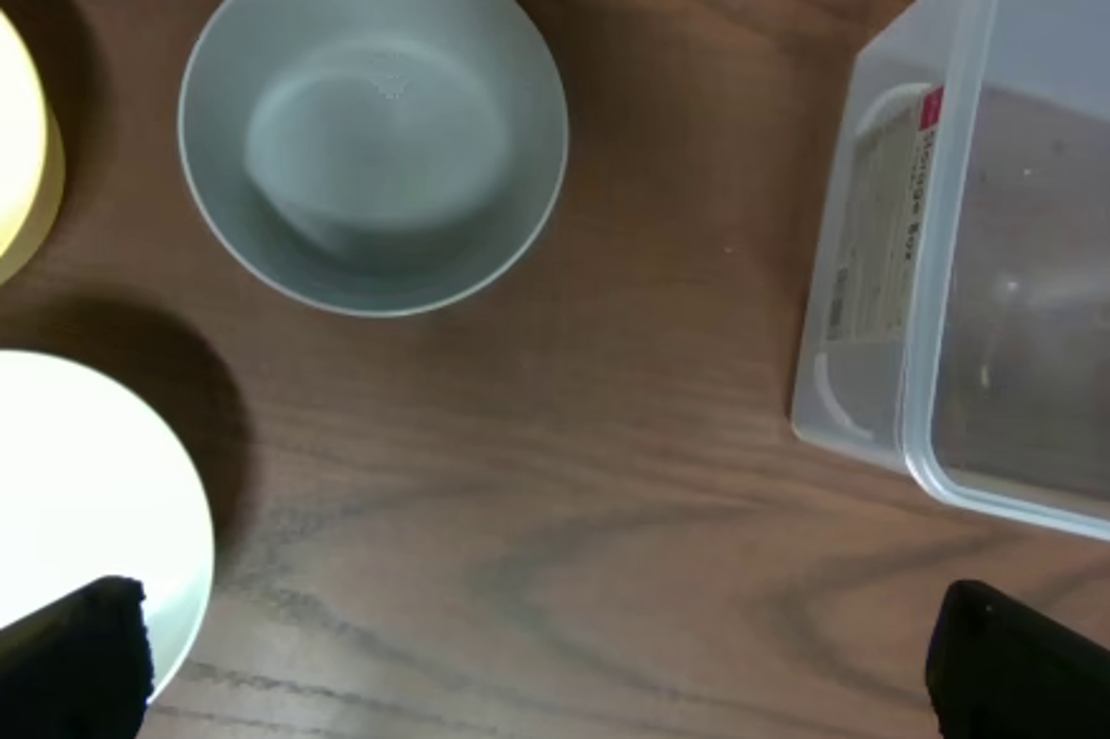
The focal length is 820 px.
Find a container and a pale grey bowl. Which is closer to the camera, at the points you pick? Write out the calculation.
Container: at (1091, 399), depth ≈ 33.8 cm
Pale grey bowl: at (374, 102), depth ≈ 29.9 cm
Compare the depths: 29.9 < 33.8
Closer to the camera: pale grey bowl
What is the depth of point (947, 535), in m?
0.326
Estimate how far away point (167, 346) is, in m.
0.285
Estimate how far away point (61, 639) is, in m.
0.080
